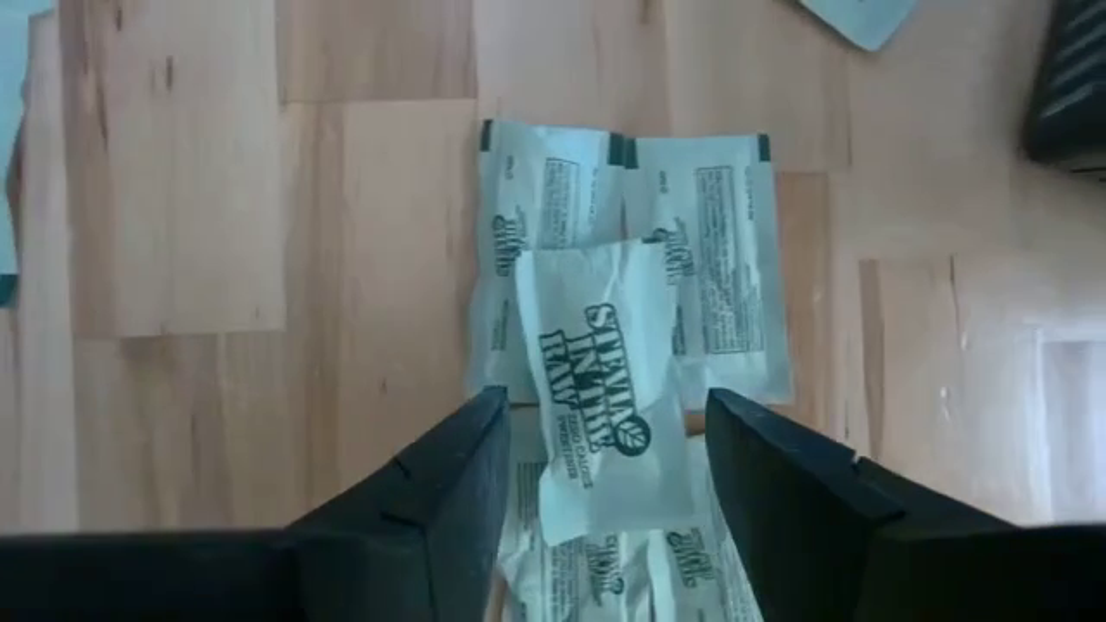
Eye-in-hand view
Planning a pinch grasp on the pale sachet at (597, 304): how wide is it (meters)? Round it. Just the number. 0.03
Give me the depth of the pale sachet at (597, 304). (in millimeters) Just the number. 123
